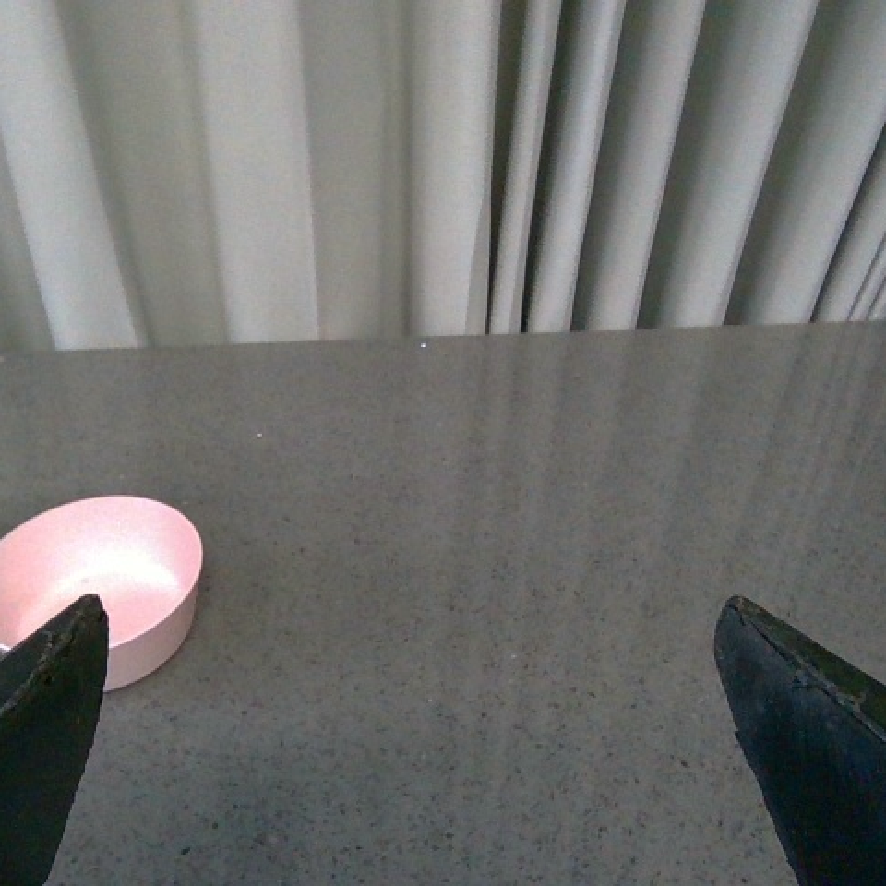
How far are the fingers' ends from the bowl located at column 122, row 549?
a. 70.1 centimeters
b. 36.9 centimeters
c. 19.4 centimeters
b
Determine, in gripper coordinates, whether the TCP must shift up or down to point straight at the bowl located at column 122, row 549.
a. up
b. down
b
